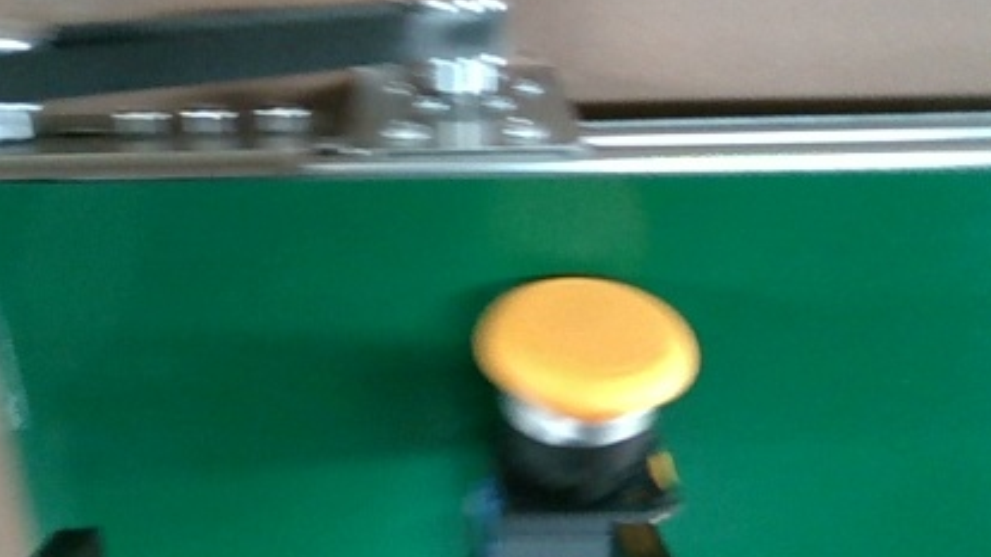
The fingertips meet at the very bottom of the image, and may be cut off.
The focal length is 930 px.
**sideways offset the belt-end button seen at (585, 371) vs gripper
Reply in plain English.**
Relative to the jaws, the side-to-side position of the belt-end button seen at (585, 371) is 4.2 centimeters right.

**How far must you still advance to be level with the belt-end button seen at (585, 371)? Reply in plain English.**
Moving straight along its axis, the tool tip reaches the level of the belt-end button seen at (585, 371) after 1.7 centimeters.

**Quick one: in the hand's frame, is the belt-end button seen at (585, 371) up or down from the tool line, and how far? Reply in plain English.**
The vertical component of the belt-end button seen at (585, 371)'s offset from the gripper axis, in the wrist image, is 2.8 centimeters up.

